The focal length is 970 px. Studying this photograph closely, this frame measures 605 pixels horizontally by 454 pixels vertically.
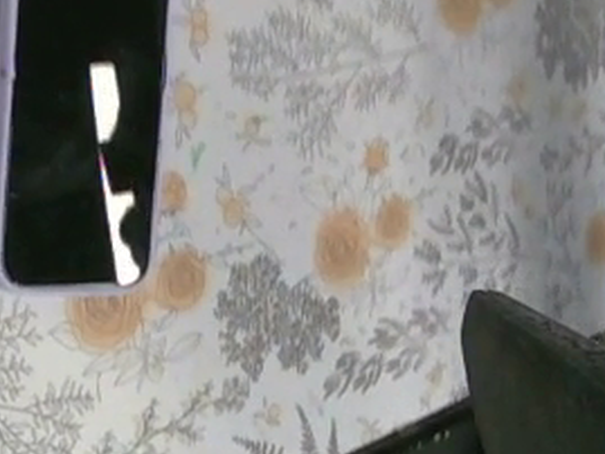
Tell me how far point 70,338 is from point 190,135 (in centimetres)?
10.5

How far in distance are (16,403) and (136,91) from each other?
5.32 inches

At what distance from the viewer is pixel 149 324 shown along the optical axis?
0.421 meters

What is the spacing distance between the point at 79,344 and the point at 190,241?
0.233 feet

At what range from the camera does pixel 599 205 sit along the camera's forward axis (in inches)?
27.17

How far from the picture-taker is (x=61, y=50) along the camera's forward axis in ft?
1.202

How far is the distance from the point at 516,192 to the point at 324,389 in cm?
19.5

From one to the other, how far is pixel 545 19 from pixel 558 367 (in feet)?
1.806

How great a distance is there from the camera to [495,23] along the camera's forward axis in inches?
23.30

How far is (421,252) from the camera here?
554 millimetres

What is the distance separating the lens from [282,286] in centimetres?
47.7

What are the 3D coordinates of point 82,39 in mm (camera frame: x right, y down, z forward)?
(-88, -74, 373)

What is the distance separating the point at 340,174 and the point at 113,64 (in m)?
0.157

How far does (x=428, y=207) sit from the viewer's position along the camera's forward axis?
556mm

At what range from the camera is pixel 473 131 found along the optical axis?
0.582 meters

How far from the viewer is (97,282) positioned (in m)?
0.387

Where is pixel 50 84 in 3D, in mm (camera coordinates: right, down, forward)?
(-98, -55, 363)

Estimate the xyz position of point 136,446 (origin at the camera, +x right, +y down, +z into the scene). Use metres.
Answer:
(-0.074, 0.095, 0.420)
